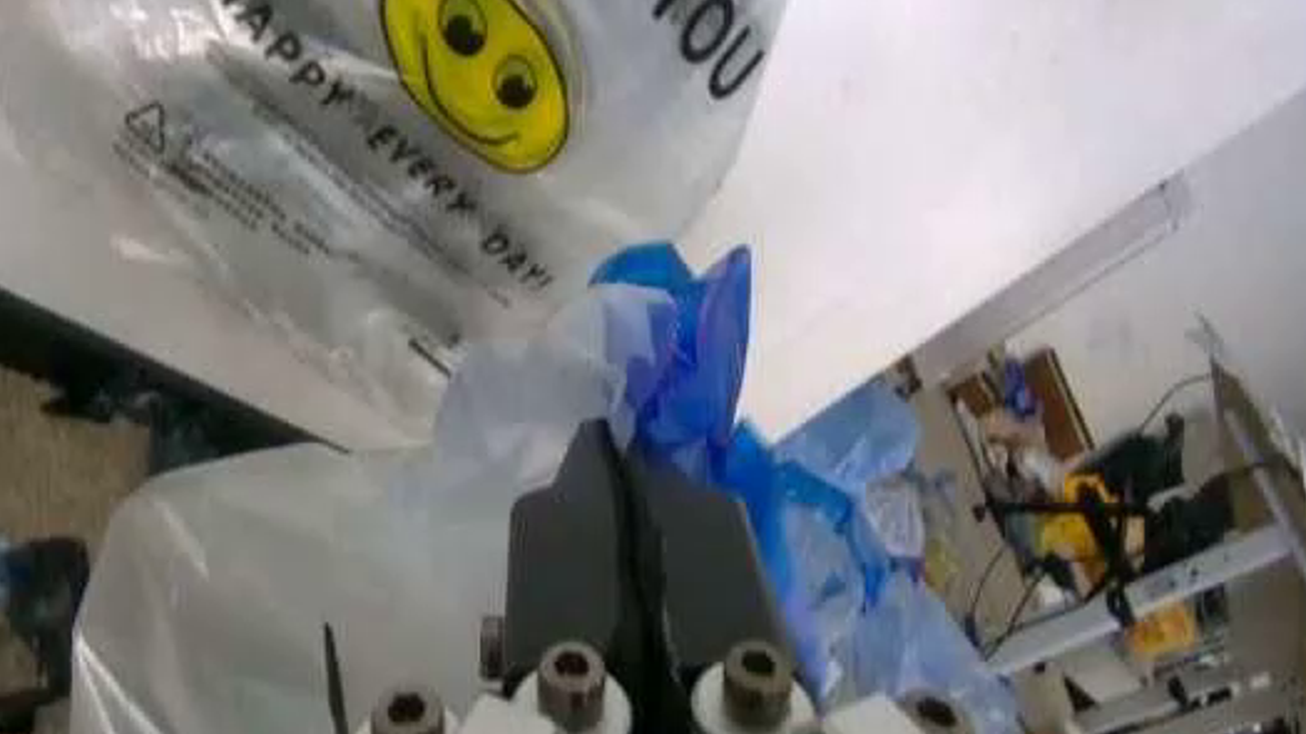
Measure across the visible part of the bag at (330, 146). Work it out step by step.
True span ≈ 35.6 cm
Opposite edges: (16, 146), (735, 146)
Apparent span = 735 - 16 = 719 px
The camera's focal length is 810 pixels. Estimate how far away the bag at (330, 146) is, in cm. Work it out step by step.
Distance = focal length · true span / apparent span = 810 · 35.6 / 719 = 40.1 cm
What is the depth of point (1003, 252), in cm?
64.6
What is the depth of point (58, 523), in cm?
52.1
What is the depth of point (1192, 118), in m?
0.574
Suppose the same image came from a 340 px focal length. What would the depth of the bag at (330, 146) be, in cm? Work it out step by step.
Distance = focal length · true span / apparent span = 340 · 35.6 / 719 = 16.8 cm
